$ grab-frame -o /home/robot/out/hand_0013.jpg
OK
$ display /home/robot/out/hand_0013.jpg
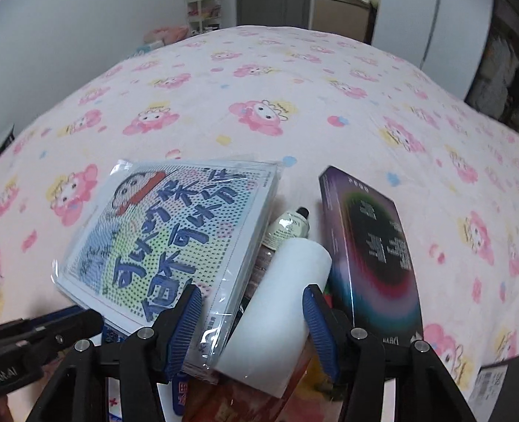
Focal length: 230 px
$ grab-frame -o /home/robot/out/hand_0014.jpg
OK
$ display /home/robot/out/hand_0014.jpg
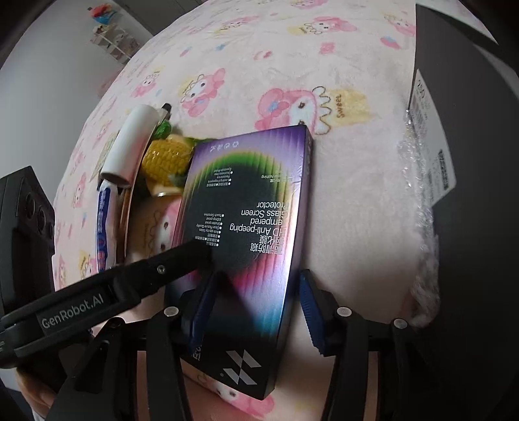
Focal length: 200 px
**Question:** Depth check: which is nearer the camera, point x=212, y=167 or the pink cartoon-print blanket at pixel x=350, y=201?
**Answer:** the pink cartoon-print blanket at pixel x=350, y=201

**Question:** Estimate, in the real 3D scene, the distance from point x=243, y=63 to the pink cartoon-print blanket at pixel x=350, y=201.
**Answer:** around 22.3 centimetres

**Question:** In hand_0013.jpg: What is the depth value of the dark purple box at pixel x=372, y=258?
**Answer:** around 15.8 centimetres

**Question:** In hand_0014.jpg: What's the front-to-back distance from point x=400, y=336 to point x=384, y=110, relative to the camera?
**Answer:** around 6.1 centimetres

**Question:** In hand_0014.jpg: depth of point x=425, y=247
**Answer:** around 8.8 centimetres

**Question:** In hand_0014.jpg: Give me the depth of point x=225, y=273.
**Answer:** around 12.7 centimetres

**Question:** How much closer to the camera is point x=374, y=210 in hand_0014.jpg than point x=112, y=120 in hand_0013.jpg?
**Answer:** 20.1 centimetres

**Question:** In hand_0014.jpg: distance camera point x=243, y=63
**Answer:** around 19.9 centimetres

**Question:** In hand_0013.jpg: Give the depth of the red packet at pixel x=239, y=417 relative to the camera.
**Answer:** around 10.2 centimetres

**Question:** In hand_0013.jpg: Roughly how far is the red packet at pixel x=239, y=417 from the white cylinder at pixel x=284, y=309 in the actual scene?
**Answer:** around 8.4 centimetres

